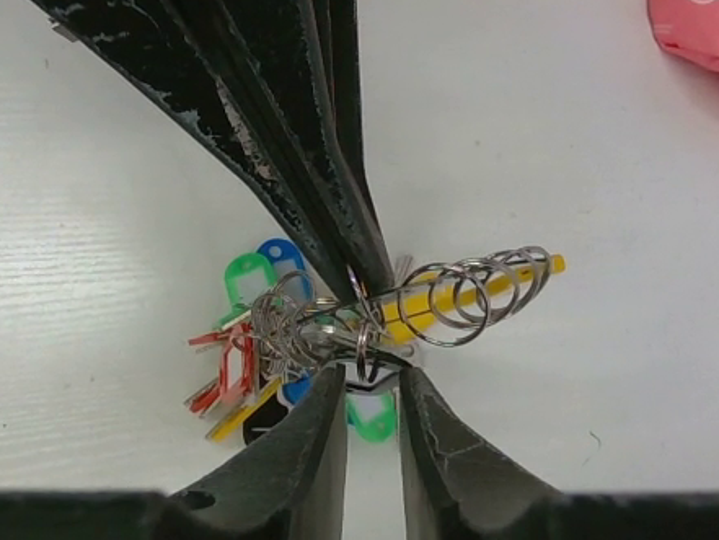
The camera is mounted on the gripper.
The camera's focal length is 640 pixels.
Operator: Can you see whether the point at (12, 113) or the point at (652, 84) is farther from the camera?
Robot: The point at (652, 84).
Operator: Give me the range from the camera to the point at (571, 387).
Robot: 32.2 cm.
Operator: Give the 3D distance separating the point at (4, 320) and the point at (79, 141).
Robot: 8.6 cm.
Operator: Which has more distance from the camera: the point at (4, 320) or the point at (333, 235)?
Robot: The point at (4, 320).
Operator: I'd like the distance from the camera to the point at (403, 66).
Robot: 34.1 cm.
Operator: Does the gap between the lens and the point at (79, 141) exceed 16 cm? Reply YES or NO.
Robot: YES.
